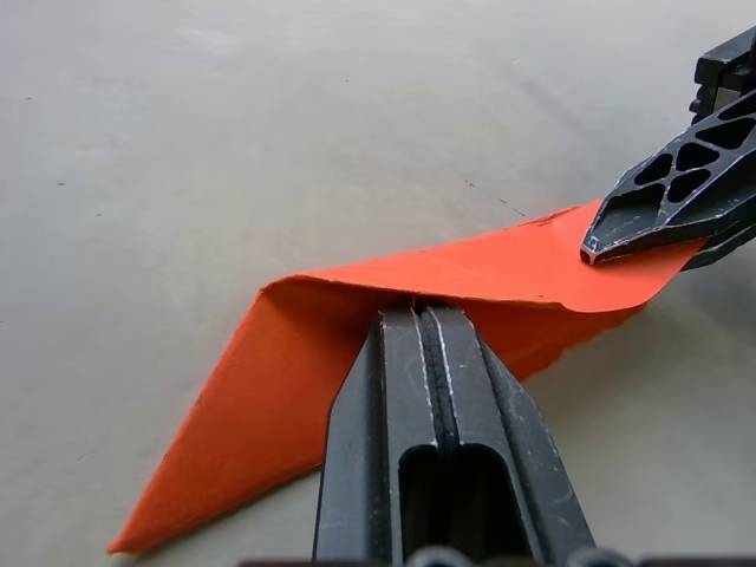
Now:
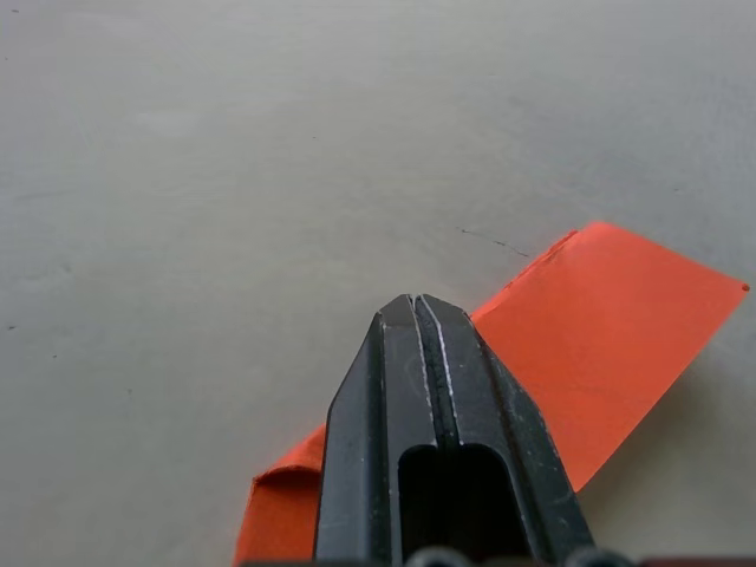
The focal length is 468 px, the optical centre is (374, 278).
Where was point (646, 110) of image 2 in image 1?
[655, 120]
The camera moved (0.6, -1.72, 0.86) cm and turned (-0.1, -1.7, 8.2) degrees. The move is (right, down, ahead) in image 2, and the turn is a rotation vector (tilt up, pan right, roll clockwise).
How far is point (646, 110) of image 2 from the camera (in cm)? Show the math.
Match in image 1: (655, 120)
Lens distortion: small
With the camera's turn undone = (655, 120) rotated by (0.1, 1.7, -8.2) degrees = (648, 76)
Parallax in y = 76 - 110 = -34 px
Pixels from centre = 76 - 278 = -202 px
Depth = (focal length * move down - pixels from centre * move ahead) / parallax = (468 * (-1.72) - (-202) * 0.86) / (-34) = (-804.96 - (-173.72)) / (-34) = -631.24 / (-34) = 18.6 cm
